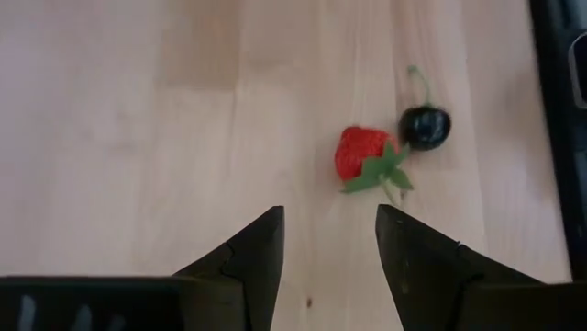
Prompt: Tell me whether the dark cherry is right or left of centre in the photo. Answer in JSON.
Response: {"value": "right"}

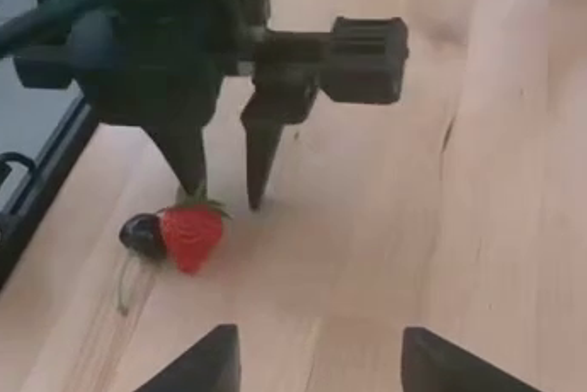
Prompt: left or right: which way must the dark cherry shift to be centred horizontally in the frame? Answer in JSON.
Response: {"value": "right"}

